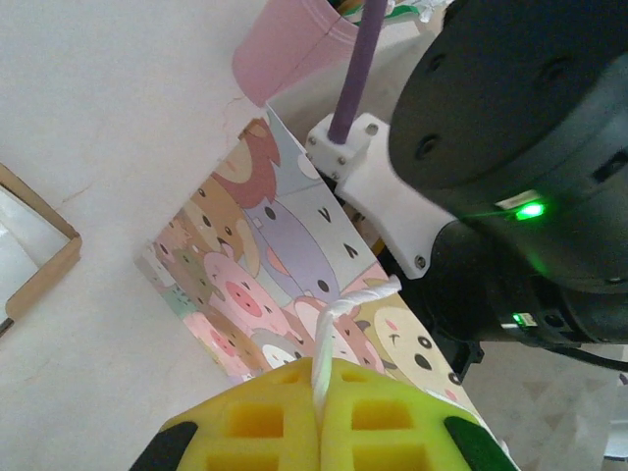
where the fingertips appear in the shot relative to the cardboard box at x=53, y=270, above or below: below
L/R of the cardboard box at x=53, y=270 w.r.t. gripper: left
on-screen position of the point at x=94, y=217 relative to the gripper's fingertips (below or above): above
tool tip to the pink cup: 350 mm
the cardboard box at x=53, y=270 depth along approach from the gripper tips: 150 mm
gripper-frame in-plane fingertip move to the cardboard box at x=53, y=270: left 178 mm, down 61 mm
